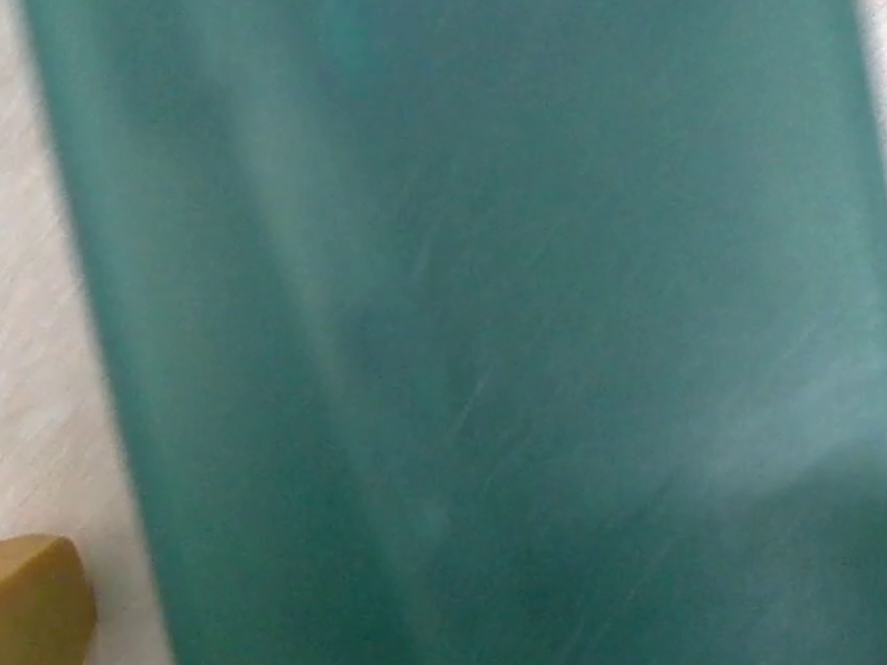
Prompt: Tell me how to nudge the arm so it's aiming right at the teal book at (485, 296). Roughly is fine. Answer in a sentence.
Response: Adjust 0 centimetres left and 3 centimetres up.

